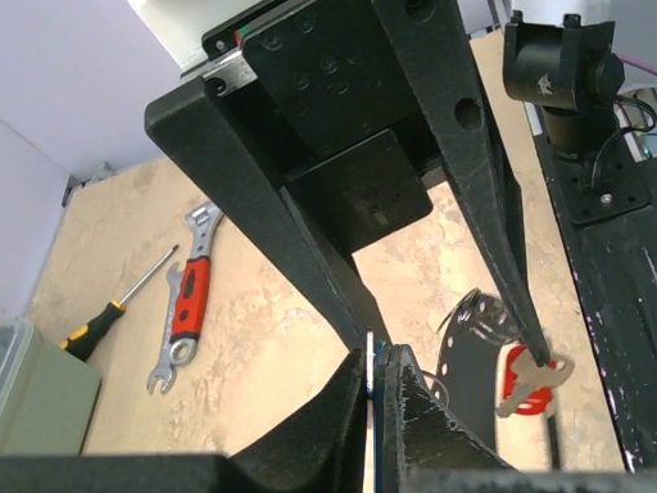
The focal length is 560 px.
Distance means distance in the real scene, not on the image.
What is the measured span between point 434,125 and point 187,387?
50.4 centimetres

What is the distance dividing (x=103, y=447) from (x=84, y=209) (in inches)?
16.66

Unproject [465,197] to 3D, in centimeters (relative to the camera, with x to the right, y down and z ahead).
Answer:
(4.1, -1.5, 16.3)

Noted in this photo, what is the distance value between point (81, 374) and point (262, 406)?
0.225 metres

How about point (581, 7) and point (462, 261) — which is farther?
point (462, 261)

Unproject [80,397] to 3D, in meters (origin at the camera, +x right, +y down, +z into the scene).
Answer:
(-0.261, 0.161, 0.628)

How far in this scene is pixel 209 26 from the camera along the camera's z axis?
0.173m

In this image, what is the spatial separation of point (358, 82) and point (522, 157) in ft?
1.394

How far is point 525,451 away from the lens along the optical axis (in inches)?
15.62

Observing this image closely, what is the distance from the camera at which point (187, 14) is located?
0.170 meters

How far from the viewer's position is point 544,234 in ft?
1.608

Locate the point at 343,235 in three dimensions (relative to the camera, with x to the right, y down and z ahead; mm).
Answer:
(6, -4, 213)

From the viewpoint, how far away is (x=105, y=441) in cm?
61.3

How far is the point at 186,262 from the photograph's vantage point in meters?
0.692

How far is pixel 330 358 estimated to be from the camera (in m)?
0.530

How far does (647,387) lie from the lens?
37.4 centimetres

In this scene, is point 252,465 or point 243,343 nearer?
point 252,465

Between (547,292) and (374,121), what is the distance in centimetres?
33.4

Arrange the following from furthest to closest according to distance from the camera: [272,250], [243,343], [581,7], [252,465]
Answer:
1. [243,343]
2. [581,7]
3. [272,250]
4. [252,465]

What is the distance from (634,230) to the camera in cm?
44.2

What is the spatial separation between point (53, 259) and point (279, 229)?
0.786 m

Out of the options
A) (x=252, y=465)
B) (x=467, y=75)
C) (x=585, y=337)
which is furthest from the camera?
(x=585, y=337)

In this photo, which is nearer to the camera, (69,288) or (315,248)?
(315,248)
